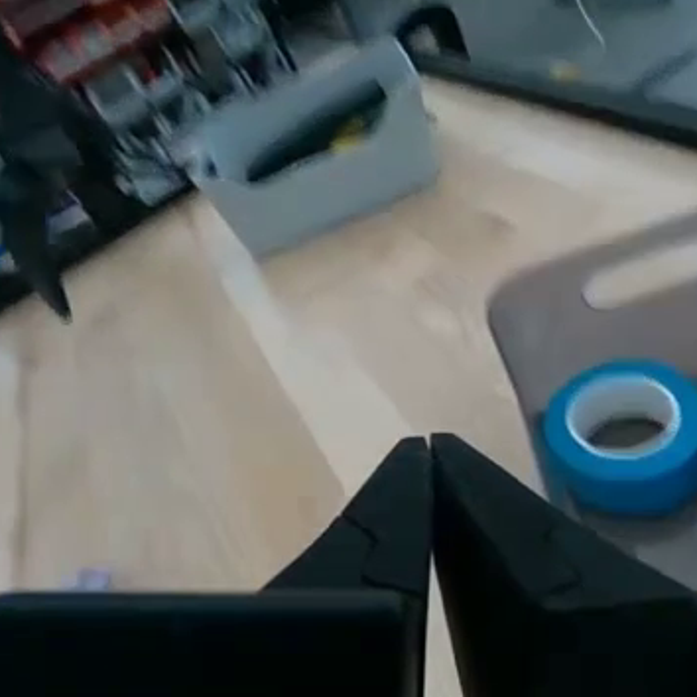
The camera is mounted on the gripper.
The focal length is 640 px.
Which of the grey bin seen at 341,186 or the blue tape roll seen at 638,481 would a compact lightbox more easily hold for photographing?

the blue tape roll

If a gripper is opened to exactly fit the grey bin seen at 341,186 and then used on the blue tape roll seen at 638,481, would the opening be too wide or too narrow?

too wide

